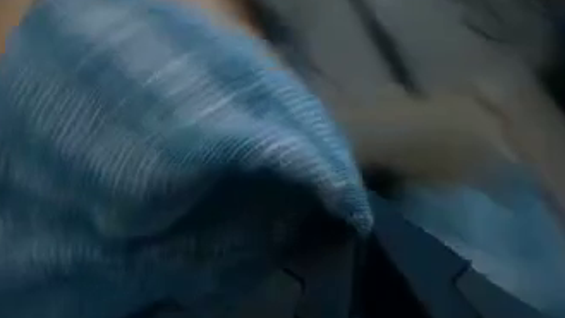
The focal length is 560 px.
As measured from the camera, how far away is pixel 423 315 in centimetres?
6.4

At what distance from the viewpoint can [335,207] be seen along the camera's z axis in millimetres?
92

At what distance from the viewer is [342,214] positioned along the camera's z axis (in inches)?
3.55

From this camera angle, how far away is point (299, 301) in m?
0.07

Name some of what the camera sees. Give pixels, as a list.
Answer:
- blue striped shirt (141, 133)

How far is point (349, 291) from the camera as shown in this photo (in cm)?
6.8

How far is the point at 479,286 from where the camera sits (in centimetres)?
6.8

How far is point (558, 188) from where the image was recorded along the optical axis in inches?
67.57

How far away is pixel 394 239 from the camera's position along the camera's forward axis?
0.270ft
